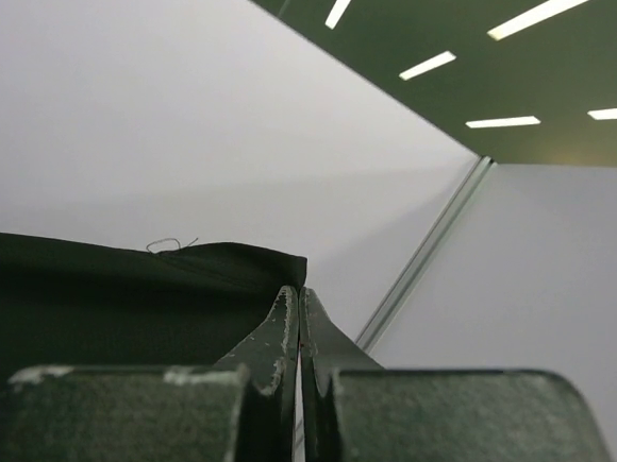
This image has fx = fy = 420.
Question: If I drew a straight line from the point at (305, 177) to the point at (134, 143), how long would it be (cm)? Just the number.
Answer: 31.9

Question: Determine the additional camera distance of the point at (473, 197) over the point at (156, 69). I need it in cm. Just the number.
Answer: 12.2

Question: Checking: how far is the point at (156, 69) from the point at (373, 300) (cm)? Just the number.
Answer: 60.5

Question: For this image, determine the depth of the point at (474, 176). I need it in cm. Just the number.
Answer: 85.4

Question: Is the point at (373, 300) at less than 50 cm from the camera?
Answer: nope

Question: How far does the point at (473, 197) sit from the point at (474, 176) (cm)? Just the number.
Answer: 4.1

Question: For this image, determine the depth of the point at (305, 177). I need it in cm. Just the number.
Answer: 81.3

